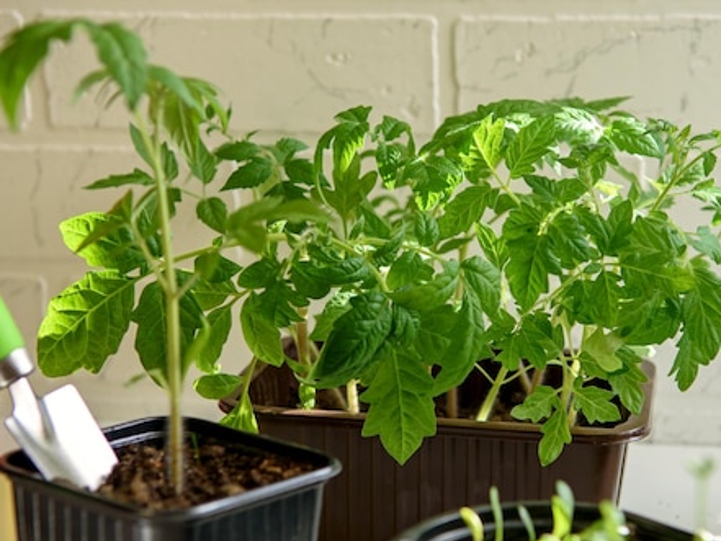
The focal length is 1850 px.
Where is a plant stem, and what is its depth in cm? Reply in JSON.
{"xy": [172, 311], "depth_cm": 68.4}
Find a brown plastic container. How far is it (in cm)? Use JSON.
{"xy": [435, 468], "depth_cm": 84.9}
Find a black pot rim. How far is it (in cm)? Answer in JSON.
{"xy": [456, 530], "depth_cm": 67.4}
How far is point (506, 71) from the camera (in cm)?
104.0
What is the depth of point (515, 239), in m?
0.782
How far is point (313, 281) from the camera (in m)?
0.775
